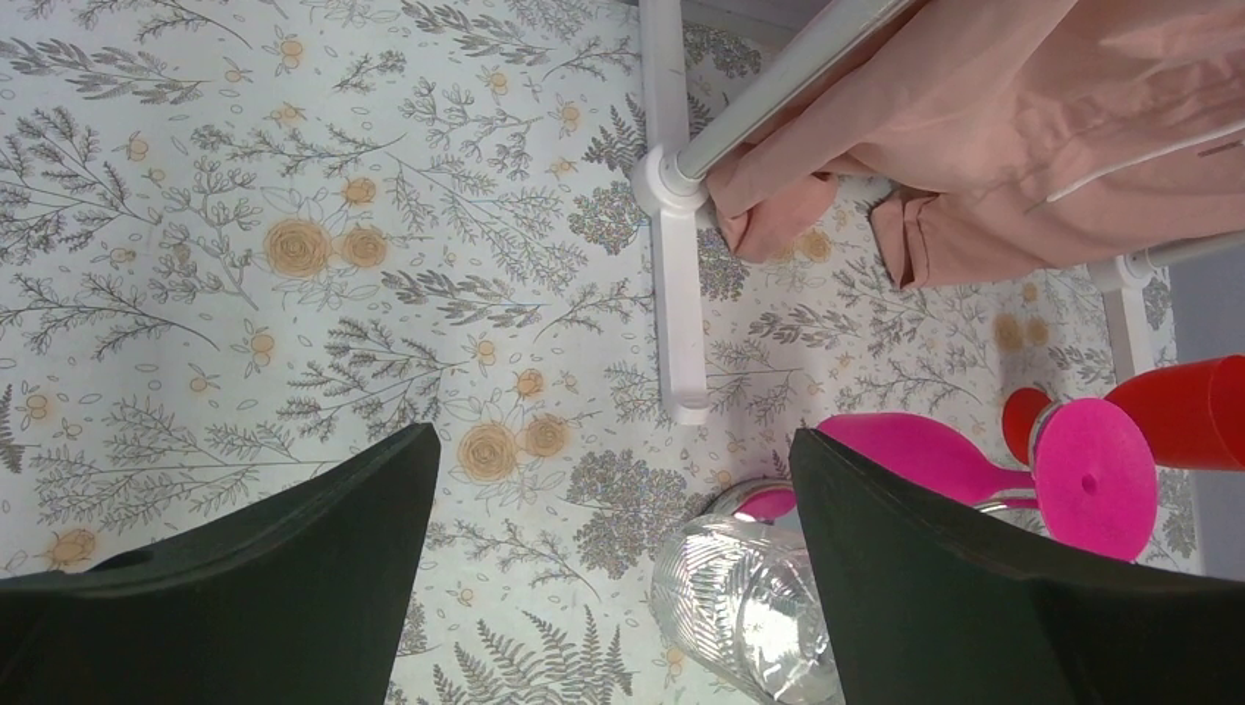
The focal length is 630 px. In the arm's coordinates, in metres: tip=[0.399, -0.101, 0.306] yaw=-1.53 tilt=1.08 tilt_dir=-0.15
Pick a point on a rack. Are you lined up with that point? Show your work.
Rack: pixel (671, 169)
Spot straight below the gripper: (474, 459)
Offset right in the image ~ 0.128 m
Offset up in the image ~ 0.210 m
Image right, in the arm's axes = (cos(yaw), sin(yaw)) = (cos(-1.53), sin(-1.53)) = (0.041, -0.999)
Image up, in the arm's axes = (-sin(yaw), cos(yaw)) = (0.999, 0.041)
Move = offset right * image right + offset up * image up = 0.128 * (0.041, -0.999) + 0.210 * (0.999, 0.041) = (0.215, -0.119) m
Goal = tip + move = (0.399, -0.101) + (0.215, -0.119) = (0.614, -0.220) m
Length of the move = sqrt(0.215**2 + (-0.119)**2) = 0.246 m
Lined up (within 0.02 m)? 0.246 >= 0.02, so no
